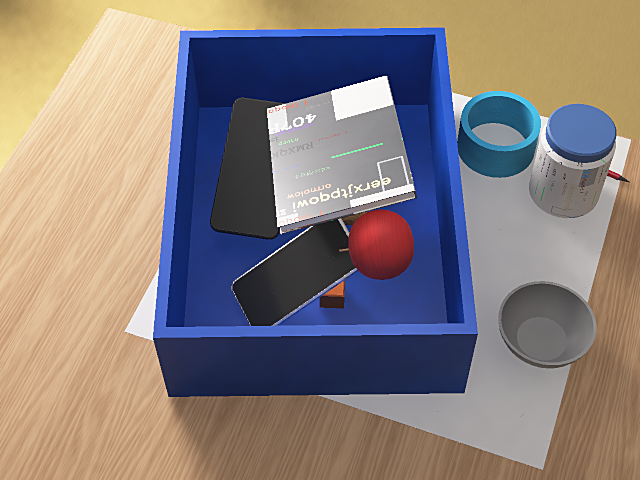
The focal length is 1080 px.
(1) At what distance from the camera does the phone at (295, 275) appear?
Solution: About 112.0 cm from the camera.
(2) Find the distance between the book at (337, 155) and the camera.
Solution: It's roughly 110.8 cm from the lens.
(3) Depth estimate for the jar at (572, 160), please.
Solution: It's roughly 113.8 cm from the lens.
